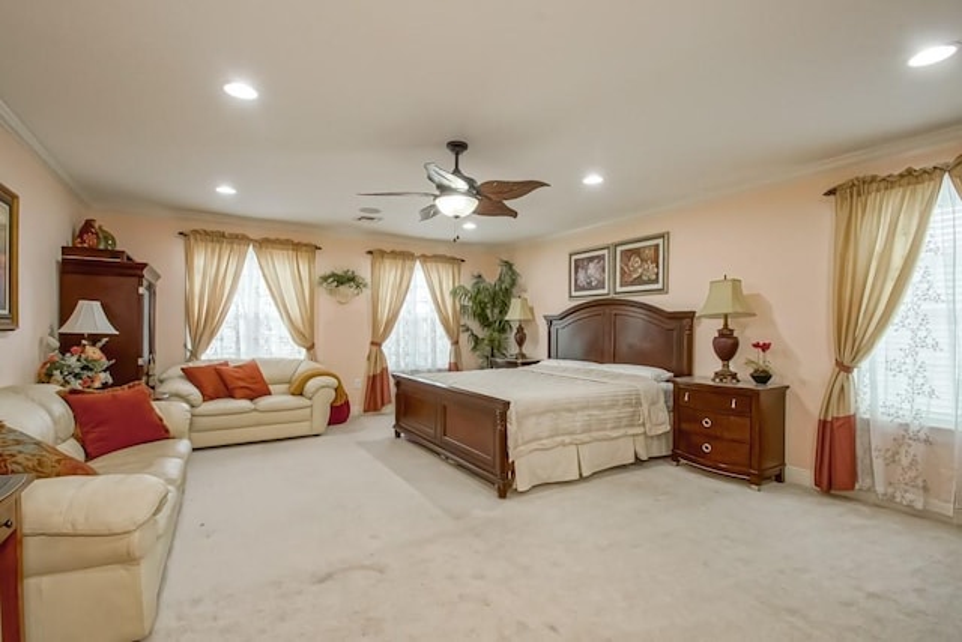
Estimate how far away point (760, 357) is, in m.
4.152
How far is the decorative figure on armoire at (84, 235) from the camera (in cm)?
435.9
